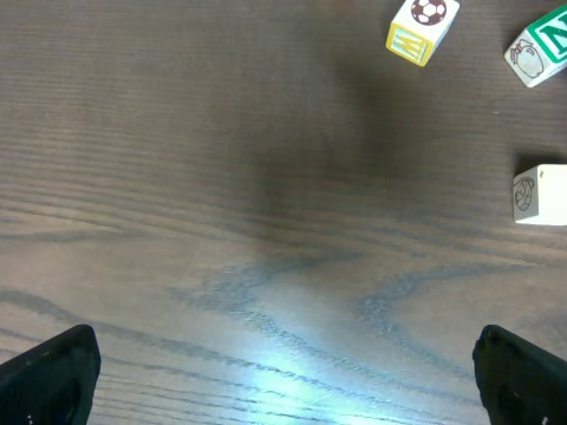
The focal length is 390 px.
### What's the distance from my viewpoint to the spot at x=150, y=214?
Measured from the camera, the spot at x=150, y=214 is 0.265 m away.

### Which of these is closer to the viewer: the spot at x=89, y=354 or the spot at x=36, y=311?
From the camera's viewpoint, the closer of the spot at x=89, y=354 and the spot at x=36, y=311 is the spot at x=89, y=354.

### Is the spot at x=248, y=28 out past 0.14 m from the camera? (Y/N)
Y

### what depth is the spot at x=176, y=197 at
The camera sees the spot at x=176, y=197 at a depth of 0.264 m.

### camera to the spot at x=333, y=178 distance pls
In this image, the depth of the spot at x=333, y=178 is roughly 0.254 m.

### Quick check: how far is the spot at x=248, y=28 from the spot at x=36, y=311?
In the real scene, the spot at x=248, y=28 and the spot at x=36, y=311 are separated by 0.250 m, point to point.

